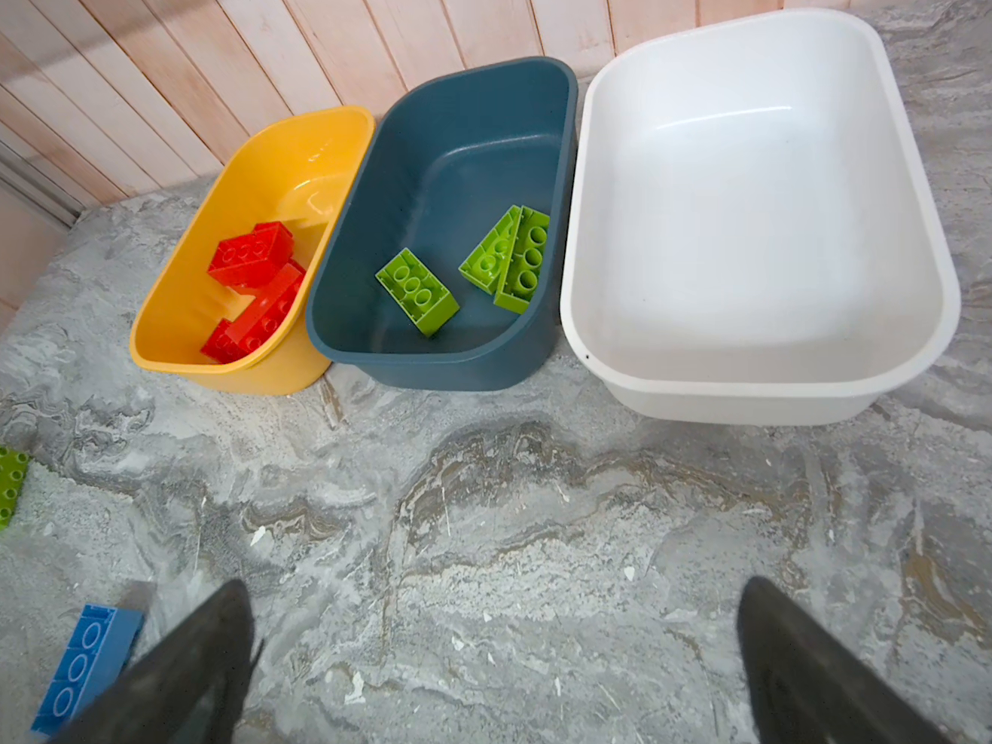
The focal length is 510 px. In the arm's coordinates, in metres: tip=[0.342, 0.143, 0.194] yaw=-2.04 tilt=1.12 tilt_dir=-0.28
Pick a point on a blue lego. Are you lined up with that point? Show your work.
Blue lego: pixel (108, 626)
Spot straight below the gripper: (641, 672)
Offset right in the image ≈ -0.328 m
Offset up in the image ≈ 0.024 m
Image right, in the arm's axes = (cos(yaw), sin(yaw)) = (cos(-2.04), sin(-2.04)) = (-0.452, -0.892)
Image up, in the arm's axes = (-sin(yaw), cos(yaw)) = (0.892, -0.452)
Move = offset right · image right + offset up · image up = -0.328 · (-0.452, -0.892) + 0.024 · (0.892, -0.452) = (0.170, 0.282) m
Target = tip + move = (0.342, 0.143) + (0.170, 0.282) = (0.512, 0.425) m
Distance to move = √(0.170² + 0.282²) = 0.329 m
Lined up (within 0.02 m)? 0.329 ≥ 0.02, so no
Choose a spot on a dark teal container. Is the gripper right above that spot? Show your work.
Dark teal container: pixel (470, 152)
Spot straight below the gripper: (641, 672)
Offset right in the image ≈ -0.092 m
Offset up in the image ≈ 0.368 m
Image right, in the arm's axes = (cos(yaw), sin(yaw)) = (cos(-2.04), sin(-2.04)) = (-0.452, -0.892)
Image up, in the arm's axes = (-sin(yaw), cos(yaw)) = (0.892, -0.452)
Move = offset right · image right + offset up · image up = -0.092 · (-0.452, -0.892) + 0.368 · (0.892, -0.452) = (0.370, -0.084) m
Target = tip + move = (0.342, 0.143) + (0.370, -0.084) = (0.712, 0.059) m
Distance to move = √(0.370² + (-0.084)²) = 0.379 m
Lined up (within 0.02 m)? 0.379 ≥ 0.02, so no
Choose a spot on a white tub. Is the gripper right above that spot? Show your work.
White tub: pixel (761, 291)
Spot straight below the gripper: (641, 672)
Offset right in the image ≈ 0.099 m
Offset up in the image ≈ 0.178 m
Image right, in the arm's axes = (cos(yaw), sin(yaw)) = (cos(-2.04), sin(-2.04)) = (-0.452, -0.892)
Image up, in the arm's axes = (-sin(yaw), cos(yaw)) = (0.892, -0.452)
Move = offset right · image right + offset up · image up = 0.099 · (-0.452, -0.892) + 0.178 · (0.892, -0.452) = (0.114, -0.169) m
Target = tip + move = (0.342, 0.143) + (0.114, -0.169) = (0.456, -0.026) m
Distance to move = √(0.114² + (-0.169)²) = 0.204 m
Lined up (within 0.02 m)? 0.204 ≥ 0.02, so no
